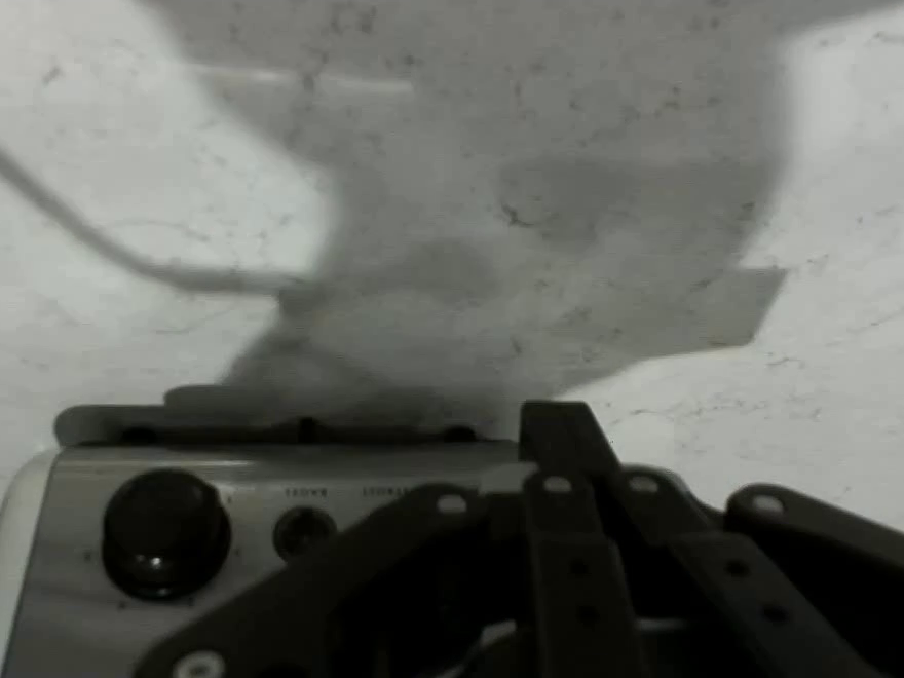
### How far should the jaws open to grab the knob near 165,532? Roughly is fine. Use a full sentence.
A gripper closing on the knob near 165,532 needs an opening of about 3 centimetres.

